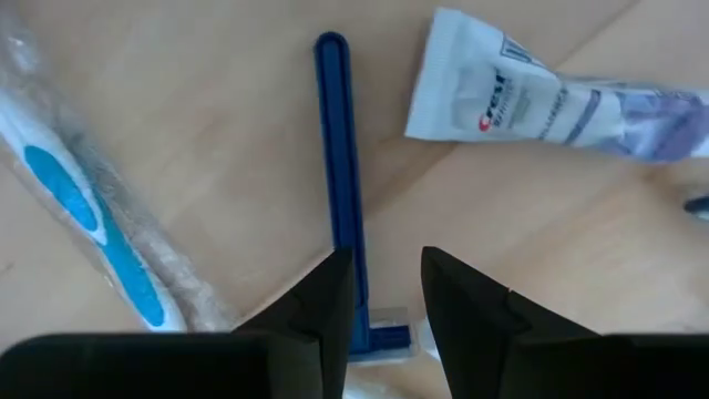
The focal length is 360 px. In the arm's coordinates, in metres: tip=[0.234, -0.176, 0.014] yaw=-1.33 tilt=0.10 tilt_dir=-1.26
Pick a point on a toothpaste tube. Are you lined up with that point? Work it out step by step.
Toothpaste tube: at (543, 93)
Where the gripper would land: (376, 227)
Offset right in the picture ≈ 0.049 m
Offset up in the picture ≈ 0.050 m
Picture right, in the arm's axes = (cos(yaw), sin(yaw)) = (cos(-1.33), sin(-1.33)) = (0.238, -0.971)
Picture up, in the arm's axes = (-sin(yaw), cos(yaw)) = (0.971, 0.238)
Move = offset right × picture right + offset up × picture up = 0.049 × (0.238, -0.971) + 0.050 × (0.971, 0.238) = (0.060, -0.036) m
New position = tip + move = (0.234, -0.176) + (0.060, -0.036) = (0.294, -0.212) m
Distance to move = √(0.060² + (-0.036)²) = 0.070 m
Lined up (within 0.02 m)? 0.070 ≥ 0.02, so no
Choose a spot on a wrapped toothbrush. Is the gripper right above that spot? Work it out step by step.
Wrapped toothbrush: at (101, 234)
Where the gripper would land: (376, 227)
Offset right in the picture ≈ -0.101 m
Offset up in the picture ≈ 0.001 m
Picture right, in the arm's axes = (cos(yaw), sin(yaw)) = (cos(-1.33), sin(-1.33)) = (0.238, -0.971)
Picture up, in the arm's axes = (-sin(yaw), cos(yaw)) = (0.971, 0.238)
Move = offset right × picture right + offset up × picture up = -0.101 × (0.238, -0.971) + 0.001 × (0.971, 0.238) = (-0.023, 0.098) m
New position = tip + move = (0.234, -0.176) + (-0.023, 0.098) = (0.211, -0.078) m
Distance to move = √((-0.023)² + 0.098²) = 0.101 m
Lined up (within 0.02 m)? 0.101 ≥ 0.02, so no
